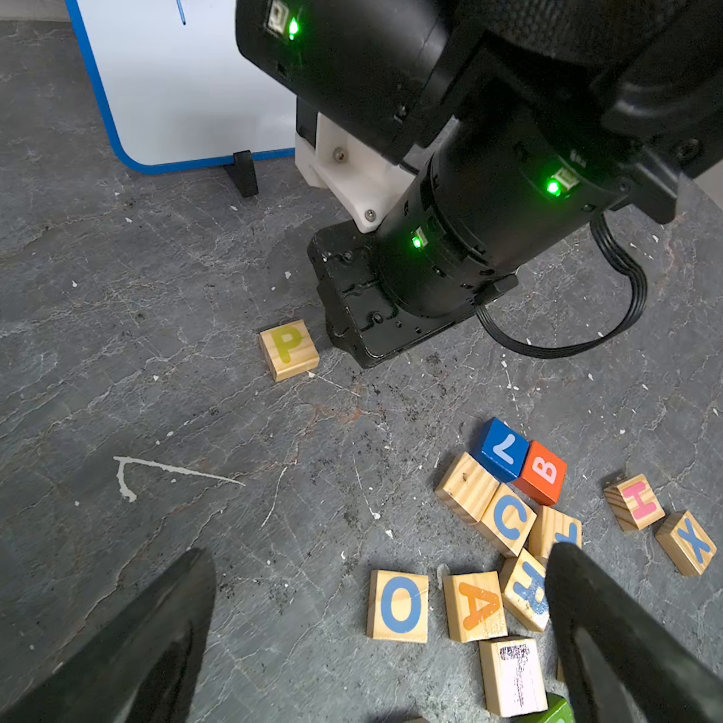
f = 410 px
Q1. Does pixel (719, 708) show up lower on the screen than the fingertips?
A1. Yes.

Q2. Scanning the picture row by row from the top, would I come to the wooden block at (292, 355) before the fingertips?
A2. Yes.

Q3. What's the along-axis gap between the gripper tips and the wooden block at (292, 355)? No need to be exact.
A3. 17 cm ahead.

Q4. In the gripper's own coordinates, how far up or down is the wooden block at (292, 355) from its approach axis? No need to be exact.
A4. Move the gripper 3 cm down.

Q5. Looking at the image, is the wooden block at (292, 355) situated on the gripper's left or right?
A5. Left, I think.

